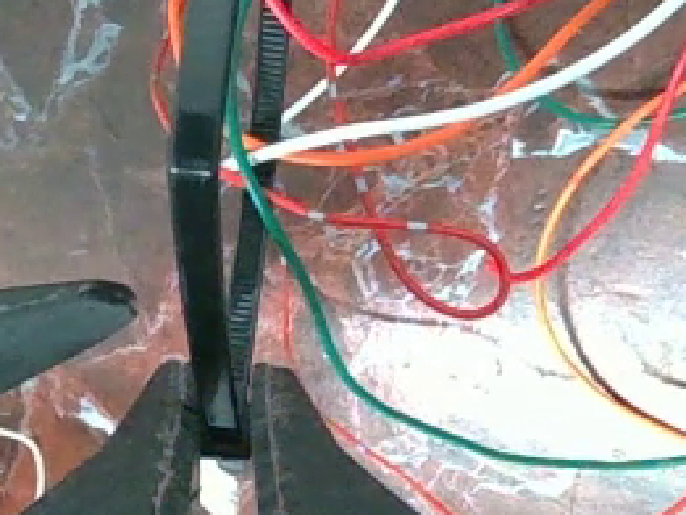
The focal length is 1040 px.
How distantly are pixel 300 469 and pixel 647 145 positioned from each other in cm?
14.7

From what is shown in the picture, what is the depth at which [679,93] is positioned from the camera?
216 millimetres

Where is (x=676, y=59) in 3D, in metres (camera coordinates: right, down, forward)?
(0.066, -0.040, 0.214)

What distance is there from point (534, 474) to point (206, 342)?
0.156 meters

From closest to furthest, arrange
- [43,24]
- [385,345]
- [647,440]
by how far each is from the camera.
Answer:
[647,440]
[385,345]
[43,24]

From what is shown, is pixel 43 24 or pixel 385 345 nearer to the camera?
pixel 385 345

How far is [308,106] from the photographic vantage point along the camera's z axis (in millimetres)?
257

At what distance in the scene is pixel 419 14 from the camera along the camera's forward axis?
0.238 metres

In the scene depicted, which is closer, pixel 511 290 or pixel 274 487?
pixel 274 487

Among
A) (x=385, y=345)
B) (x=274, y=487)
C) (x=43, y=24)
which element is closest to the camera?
(x=274, y=487)

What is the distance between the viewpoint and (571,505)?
25.4 centimetres

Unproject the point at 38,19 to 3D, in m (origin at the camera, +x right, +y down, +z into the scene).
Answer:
(-0.089, -0.069, 0.294)

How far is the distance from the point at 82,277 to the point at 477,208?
0.133 metres

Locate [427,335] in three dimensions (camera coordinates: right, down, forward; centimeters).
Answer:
(2.0, 1.9, 26.0)

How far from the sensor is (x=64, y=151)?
0.995 ft

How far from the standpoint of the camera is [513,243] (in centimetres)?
24.2

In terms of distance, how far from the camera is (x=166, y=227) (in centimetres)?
29.3

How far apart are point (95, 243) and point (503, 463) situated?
0.445 ft

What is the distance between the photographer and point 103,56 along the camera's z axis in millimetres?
285

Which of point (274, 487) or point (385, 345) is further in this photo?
point (385, 345)

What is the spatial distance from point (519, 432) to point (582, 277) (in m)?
0.044

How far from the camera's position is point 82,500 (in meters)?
0.087

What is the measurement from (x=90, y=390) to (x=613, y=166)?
18.3 cm
